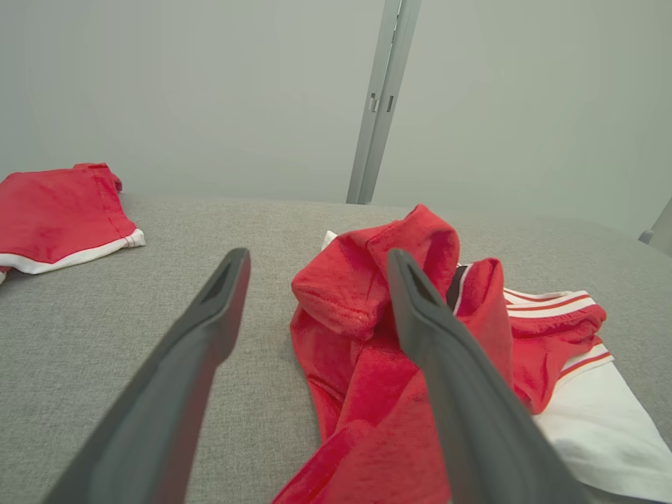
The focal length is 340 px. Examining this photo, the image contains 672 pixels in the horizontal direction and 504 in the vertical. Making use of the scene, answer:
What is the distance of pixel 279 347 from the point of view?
251 millimetres

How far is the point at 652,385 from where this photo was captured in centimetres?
29.8

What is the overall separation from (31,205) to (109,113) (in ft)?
1.185

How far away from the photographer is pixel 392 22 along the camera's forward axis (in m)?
0.590

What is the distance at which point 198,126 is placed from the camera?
62.4cm

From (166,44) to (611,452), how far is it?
0.735m

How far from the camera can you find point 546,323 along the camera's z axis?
274 mm

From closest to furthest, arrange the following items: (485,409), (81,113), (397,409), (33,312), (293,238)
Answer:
(485,409) < (397,409) < (33,312) < (293,238) < (81,113)

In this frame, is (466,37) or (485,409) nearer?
(485,409)

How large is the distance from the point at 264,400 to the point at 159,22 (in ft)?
2.020

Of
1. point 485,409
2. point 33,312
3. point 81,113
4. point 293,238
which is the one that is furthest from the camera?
point 81,113

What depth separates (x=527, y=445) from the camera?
6.0cm

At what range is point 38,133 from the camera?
0.558 metres

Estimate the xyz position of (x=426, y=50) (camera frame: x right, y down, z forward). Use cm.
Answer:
(16.4, -36.6, 61.9)

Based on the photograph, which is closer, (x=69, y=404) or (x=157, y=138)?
(x=69, y=404)

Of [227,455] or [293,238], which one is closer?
[227,455]

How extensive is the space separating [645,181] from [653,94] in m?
0.225

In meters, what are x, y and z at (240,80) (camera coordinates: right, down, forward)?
(-0.172, -0.312, 0.597)

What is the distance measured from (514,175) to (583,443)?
2.281ft

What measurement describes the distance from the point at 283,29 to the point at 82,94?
370mm

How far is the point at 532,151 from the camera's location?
0.771 meters

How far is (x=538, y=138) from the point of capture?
757mm

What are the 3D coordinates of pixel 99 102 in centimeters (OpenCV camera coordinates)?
(-42.1, -26.7, 56.1)
